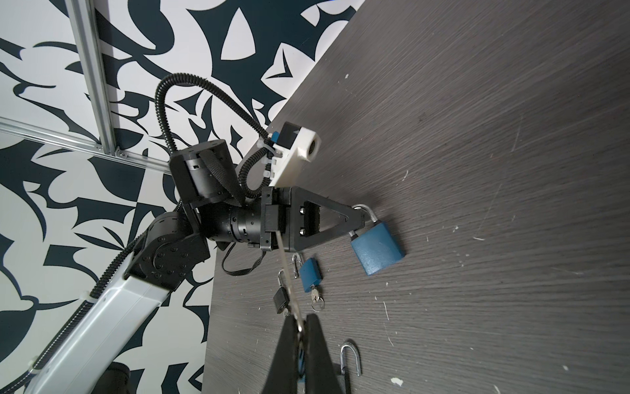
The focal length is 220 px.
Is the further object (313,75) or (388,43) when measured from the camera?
(313,75)

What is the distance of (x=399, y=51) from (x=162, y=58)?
51.0cm

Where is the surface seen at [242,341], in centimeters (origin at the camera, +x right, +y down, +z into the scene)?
(-13.4, 30.7, 50.8)

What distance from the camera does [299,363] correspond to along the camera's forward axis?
69mm

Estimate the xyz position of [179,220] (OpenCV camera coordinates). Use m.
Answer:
(-0.150, 0.024, 0.275)

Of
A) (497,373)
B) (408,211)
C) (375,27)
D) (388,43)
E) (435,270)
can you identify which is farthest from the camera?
(375,27)

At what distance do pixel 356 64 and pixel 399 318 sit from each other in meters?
0.343

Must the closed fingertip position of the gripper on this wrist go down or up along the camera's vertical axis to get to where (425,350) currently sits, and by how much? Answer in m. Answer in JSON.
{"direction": "down", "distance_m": 0.075}

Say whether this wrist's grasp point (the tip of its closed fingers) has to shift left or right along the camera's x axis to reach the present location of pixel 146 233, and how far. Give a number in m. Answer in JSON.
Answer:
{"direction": "left", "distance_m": 0.188}

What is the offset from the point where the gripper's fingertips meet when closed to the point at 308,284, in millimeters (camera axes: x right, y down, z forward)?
(12, 68, 234)

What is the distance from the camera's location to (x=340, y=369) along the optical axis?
26.7 centimetres

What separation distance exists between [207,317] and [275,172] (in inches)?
30.88

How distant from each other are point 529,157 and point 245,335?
1.809 feet

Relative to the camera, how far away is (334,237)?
0.233 meters

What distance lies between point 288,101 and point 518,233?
0.504m

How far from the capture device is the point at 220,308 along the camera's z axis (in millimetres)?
687

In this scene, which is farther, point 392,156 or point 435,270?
point 392,156

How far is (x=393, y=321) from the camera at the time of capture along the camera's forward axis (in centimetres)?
22.4

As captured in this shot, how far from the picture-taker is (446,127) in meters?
0.217

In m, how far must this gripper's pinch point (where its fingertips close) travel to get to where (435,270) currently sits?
0.164

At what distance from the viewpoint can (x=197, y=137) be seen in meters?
0.753

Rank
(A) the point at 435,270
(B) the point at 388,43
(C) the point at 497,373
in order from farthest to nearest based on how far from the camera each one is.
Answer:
(B) the point at 388,43
(A) the point at 435,270
(C) the point at 497,373

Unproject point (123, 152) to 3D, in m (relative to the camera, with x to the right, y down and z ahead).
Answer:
(-0.646, -0.163, 0.807)

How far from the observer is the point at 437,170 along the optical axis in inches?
8.51

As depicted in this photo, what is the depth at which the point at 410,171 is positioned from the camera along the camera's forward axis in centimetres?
24.0

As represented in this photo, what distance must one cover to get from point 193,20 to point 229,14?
7.7 cm

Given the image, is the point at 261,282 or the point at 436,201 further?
the point at 261,282
